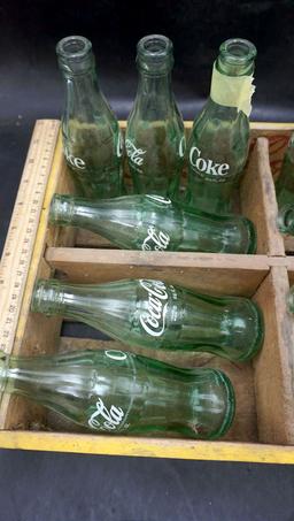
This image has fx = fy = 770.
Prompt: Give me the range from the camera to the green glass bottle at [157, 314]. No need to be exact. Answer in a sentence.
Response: From the lens, the green glass bottle at [157, 314] is about 24 in away.

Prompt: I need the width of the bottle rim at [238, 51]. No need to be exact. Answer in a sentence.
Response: The width across the bottle rim at [238, 51] works out to 1 in.

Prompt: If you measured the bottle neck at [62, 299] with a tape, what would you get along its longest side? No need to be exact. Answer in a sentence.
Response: The object referred to as the bottle neck at [62, 299] is roughly 2 in long.

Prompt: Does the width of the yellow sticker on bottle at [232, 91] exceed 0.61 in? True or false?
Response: true

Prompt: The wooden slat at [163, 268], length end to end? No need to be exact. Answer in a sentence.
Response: Measured along its longest side, the wooden slat at [163, 268] is about 7 in.

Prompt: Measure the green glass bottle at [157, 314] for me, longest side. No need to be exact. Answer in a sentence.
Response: At full length, the green glass bottle at [157, 314] measures close to 7 in.

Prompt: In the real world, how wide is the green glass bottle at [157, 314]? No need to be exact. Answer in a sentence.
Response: The estimated width of the green glass bottle at [157, 314] is 2 in.

